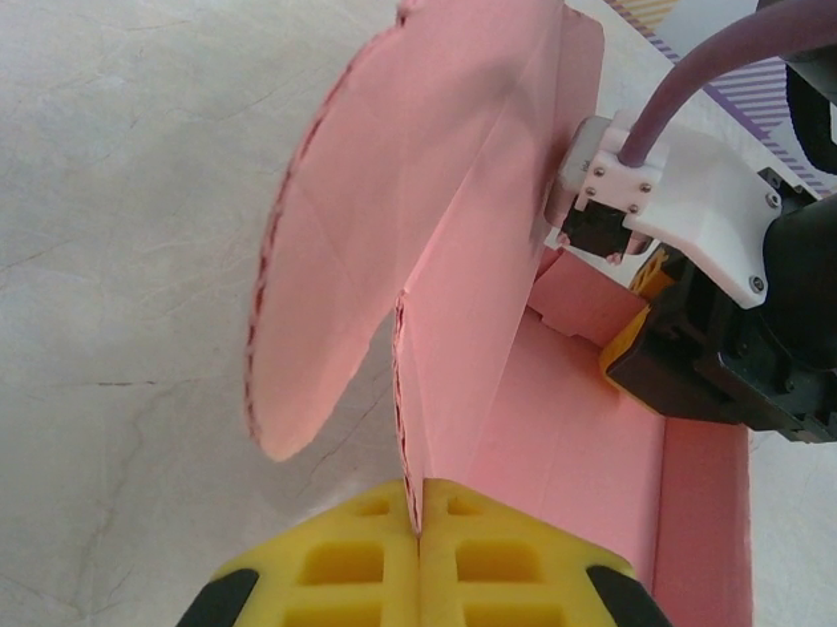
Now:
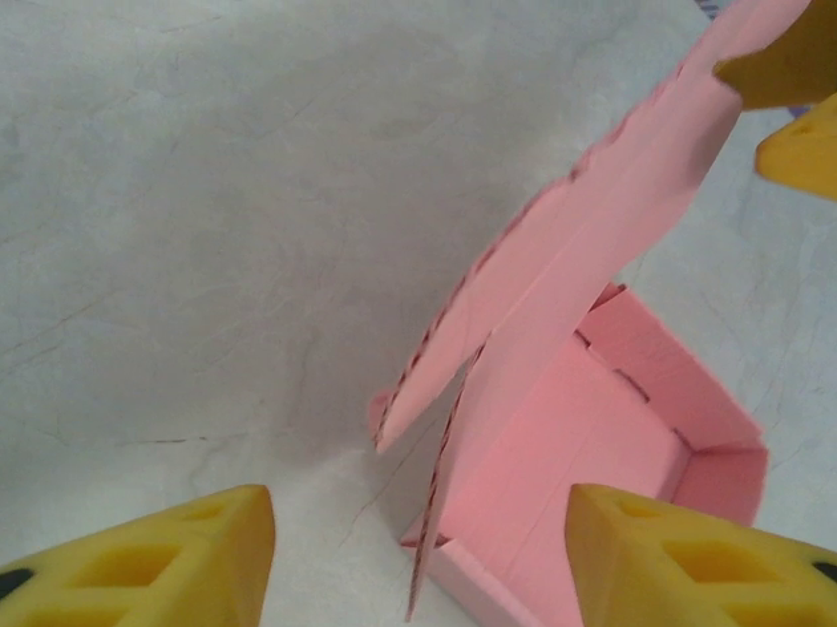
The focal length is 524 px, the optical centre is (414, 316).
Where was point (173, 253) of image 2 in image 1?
[128, 212]
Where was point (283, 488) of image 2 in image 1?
[235, 435]
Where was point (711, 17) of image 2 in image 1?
[656, 47]
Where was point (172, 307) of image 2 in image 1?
[124, 259]
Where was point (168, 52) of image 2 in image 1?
[132, 46]
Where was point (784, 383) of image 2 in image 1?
hidden
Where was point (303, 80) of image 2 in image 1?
[264, 75]
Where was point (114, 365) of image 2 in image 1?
[60, 310]
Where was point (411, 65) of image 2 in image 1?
hidden
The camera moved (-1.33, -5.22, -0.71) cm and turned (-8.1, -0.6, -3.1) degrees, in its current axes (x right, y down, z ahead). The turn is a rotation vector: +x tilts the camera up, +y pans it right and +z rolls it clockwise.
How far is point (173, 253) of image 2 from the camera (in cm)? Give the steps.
Match in image 1: (128, 212)
Lens distortion: small
Corrected for the turn = (128, 212) rotated by (8.1, 0.6, 3.1) degrees = (132, 117)
Disparity in y = 117 - 253 = -136 px
Pixels from centre = 117 - 316 = -199 px
Depth = (focal length · move down - pixels from centre · move ahead) / disparity = (524 · (-5.22) - (-199) · (-0.71)) / (-136) = (-2735.28 - 141.29) / (-136) = -2876.57 / (-136) = 21.2 cm
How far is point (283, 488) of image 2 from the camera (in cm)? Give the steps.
Match in image 1: (235, 435)
Lens distortion: small
Corrected for the turn = (235, 435) rotated by (8.1, 0.6, 3.1) degrees = (241, 349)
Disparity in y = 349 - 488 = -139 px
Pixels from centre = 349 - 316 = 33 px
Depth = (focal length · move down - pixels from centre · move ahead) / disparity = (524 · (-5.22) - 33 · (-0.71)) / (-139) = (-2735.28 - (-23.43)) / (-139) = -2711.85 / (-139) = 19.5 cm
